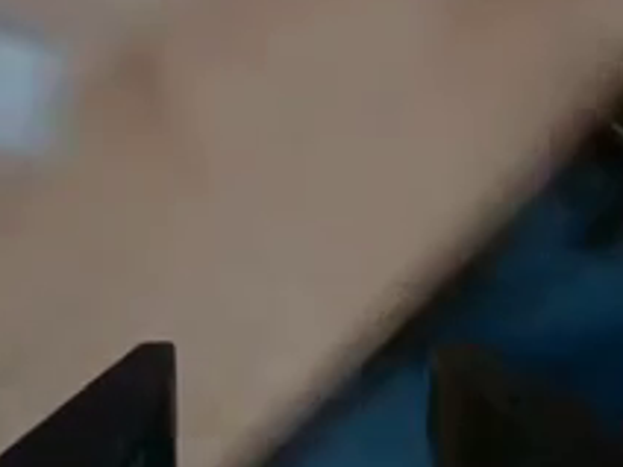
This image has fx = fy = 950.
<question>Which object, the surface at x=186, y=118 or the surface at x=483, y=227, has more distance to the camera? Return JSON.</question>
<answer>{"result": "surface at x=483, y=227"}</answer>
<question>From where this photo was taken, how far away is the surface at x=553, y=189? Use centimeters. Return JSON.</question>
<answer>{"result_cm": 36.7}</answer>
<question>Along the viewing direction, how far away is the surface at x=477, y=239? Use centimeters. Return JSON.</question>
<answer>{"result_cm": 36.4}</answer>
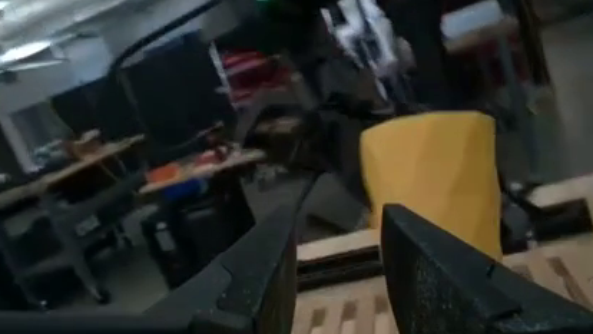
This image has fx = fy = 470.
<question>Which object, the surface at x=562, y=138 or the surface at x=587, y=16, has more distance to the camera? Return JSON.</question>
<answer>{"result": "surface at x=587, y=16"}</answer>
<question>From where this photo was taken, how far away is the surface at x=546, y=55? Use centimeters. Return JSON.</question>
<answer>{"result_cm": 419.8}</answer>
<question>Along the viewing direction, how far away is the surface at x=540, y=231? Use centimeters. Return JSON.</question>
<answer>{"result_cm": 66.9}</answer>
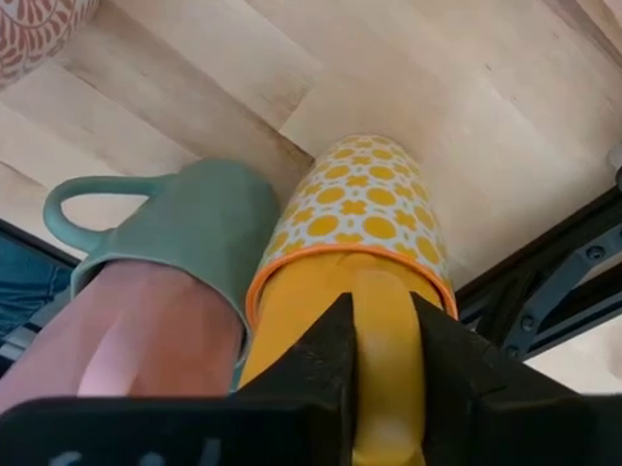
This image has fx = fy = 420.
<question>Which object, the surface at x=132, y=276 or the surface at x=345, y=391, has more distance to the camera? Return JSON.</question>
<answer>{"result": "surface at x=132, y=276"}</answer>
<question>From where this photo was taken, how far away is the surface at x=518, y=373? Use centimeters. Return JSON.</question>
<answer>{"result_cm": 6.2}</answer>
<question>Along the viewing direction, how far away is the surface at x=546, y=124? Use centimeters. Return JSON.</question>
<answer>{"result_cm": 20.9}</answer>
